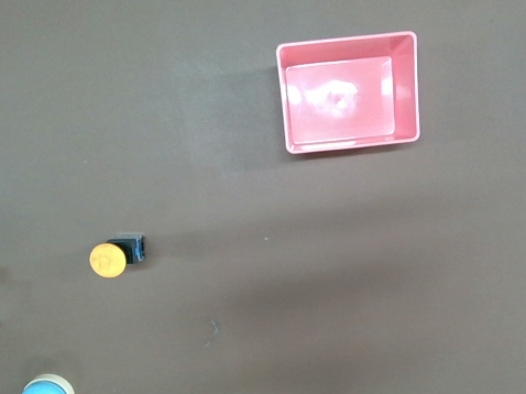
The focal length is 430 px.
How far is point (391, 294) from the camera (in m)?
0.57
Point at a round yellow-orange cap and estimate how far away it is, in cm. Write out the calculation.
Position in the image: (109, 262)
Edge pixels: (89, 260), (125, 260)
Size in the image = 125 - 89 = 36 px
Real size ≈ 4.0 cm
Depth = focal length · real size / size in the image = 430 · 4.0 / 36 = 47.8 cm
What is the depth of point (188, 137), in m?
0.51
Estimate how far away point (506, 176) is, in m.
0.54
